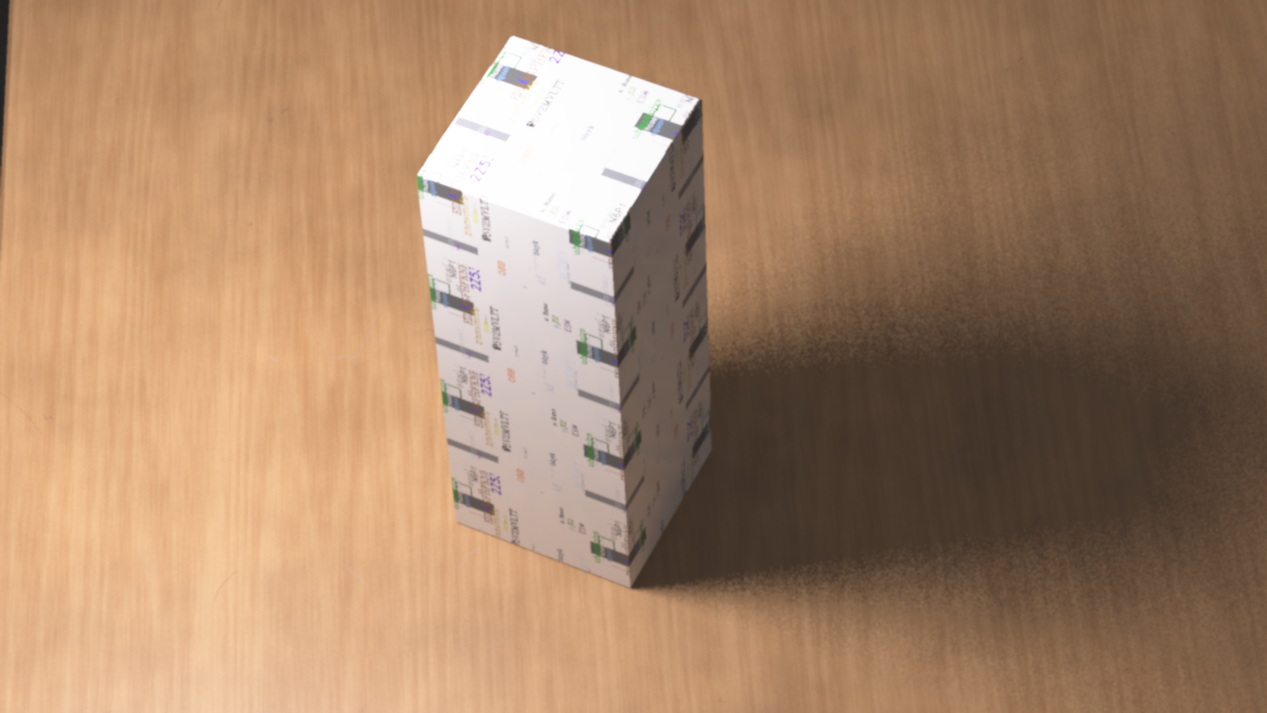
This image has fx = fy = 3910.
> The box at (x=570, y=306): less than 2 ft from camera?
no
> Estimate how far from the lens the spot at (x=1245, y=662) is. Report lengths in feet.
4.5 ft
> Which is nearer to the camera, would you say: the spot at (x=488, y=92) or the spot at (x=408, y=174)?
the spot at (x=488, y=92)
> At what distance from the camera does the spot at (x=608, y=458) appear in feet?
4.4 ft
> Let me know the depth of the spot at (x=708, y=364). Report lengths in feet.
4.6 ft
> What's the distance to the spot at (x=721, y=295) from the camera position in feet?
4.8 ft
> How far away does the spot at (x=1093, y=413) sit from the point where this was shot in feet?
4.7 ft
